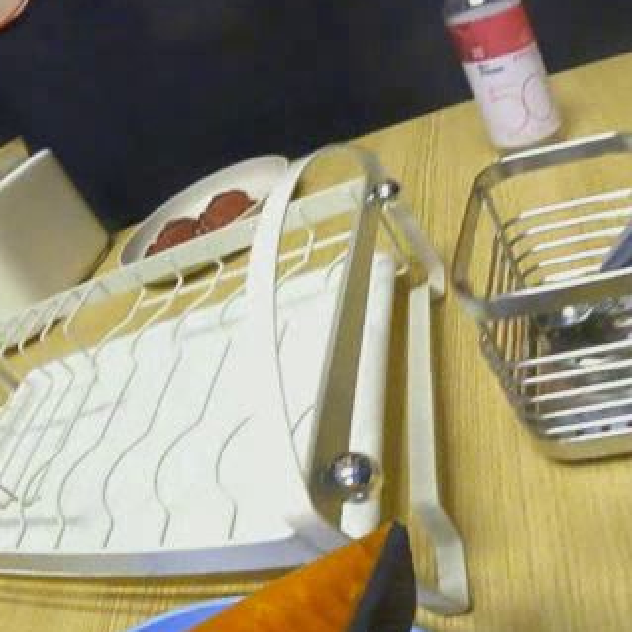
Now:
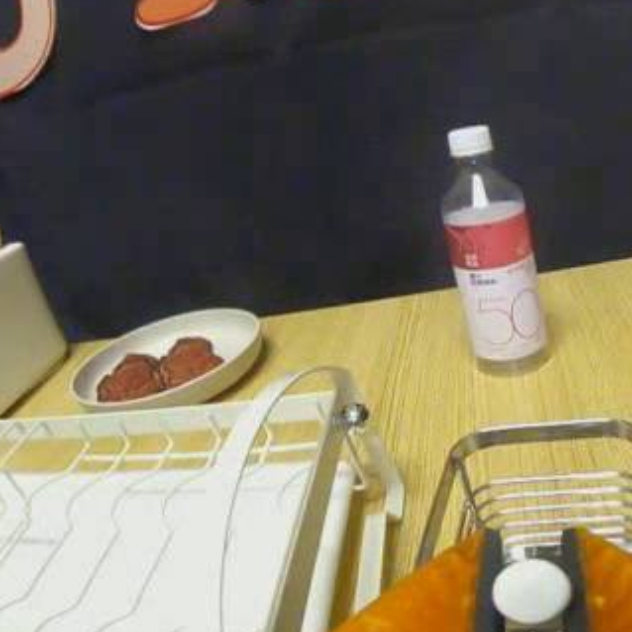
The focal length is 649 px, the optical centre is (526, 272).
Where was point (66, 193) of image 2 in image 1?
[78, 95]
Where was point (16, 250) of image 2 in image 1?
[44, 155]
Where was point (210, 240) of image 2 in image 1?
[230, 107]
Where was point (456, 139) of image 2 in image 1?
out of view
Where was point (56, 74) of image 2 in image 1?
out of view
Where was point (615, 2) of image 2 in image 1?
out of view
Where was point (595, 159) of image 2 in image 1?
out of view
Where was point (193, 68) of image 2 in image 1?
out of view
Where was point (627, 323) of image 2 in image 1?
out of view
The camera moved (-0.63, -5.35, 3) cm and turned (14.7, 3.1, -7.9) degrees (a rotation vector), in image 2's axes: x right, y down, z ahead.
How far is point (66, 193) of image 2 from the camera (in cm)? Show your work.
Match in image 1: (78, 95)
Lens distortion: too large to triangulate
Estimated depth ≈ 68.7 cm
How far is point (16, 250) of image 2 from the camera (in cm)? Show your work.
Match in image 1: (44, 155)
Lens distortion: too large to triangulate
Estimated depth ≈ 54.3 cm
